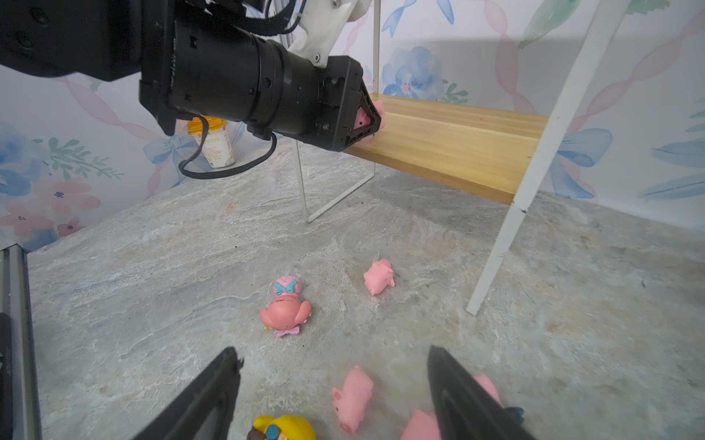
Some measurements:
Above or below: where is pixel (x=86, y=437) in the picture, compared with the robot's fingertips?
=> below
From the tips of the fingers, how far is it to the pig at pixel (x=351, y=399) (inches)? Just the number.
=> 6.1
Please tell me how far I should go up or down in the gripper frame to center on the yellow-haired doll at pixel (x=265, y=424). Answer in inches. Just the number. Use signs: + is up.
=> -5.7
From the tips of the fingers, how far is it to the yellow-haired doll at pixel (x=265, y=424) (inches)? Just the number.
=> 6.5
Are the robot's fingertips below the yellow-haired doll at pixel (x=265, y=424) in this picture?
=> no
